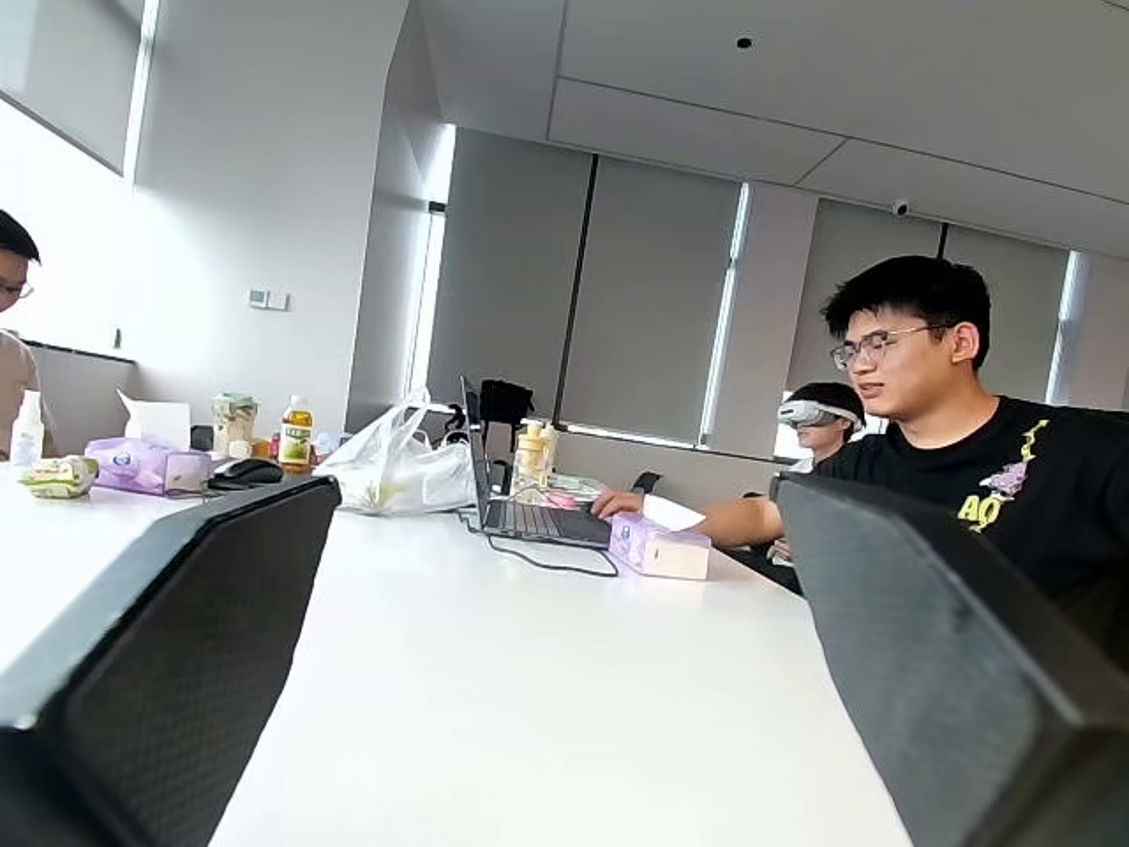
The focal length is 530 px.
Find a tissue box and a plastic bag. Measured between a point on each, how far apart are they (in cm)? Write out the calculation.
Tissue box: pixel (657, 551), depth ≈ 68.6 cm
Plastic bag: pixel (390, 472), depth ≈ 85.9 cm
Difference in the image plane ≈ 40.8 cm
Depth difference = 85.9 - 68.6 = 17.3 cm
Distance = sqrt(difference in the image plane^2 + depth difference^2) = sqrt(40.8^2 + 17.3^2) = 44.3 cm
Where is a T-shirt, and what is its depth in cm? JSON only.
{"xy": [1036, 480], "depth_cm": 69.2}
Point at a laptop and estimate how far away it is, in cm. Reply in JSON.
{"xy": [507, 519], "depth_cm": 88.4}
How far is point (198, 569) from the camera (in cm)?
6.2
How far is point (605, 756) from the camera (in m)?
0.281
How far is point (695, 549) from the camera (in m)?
0.690
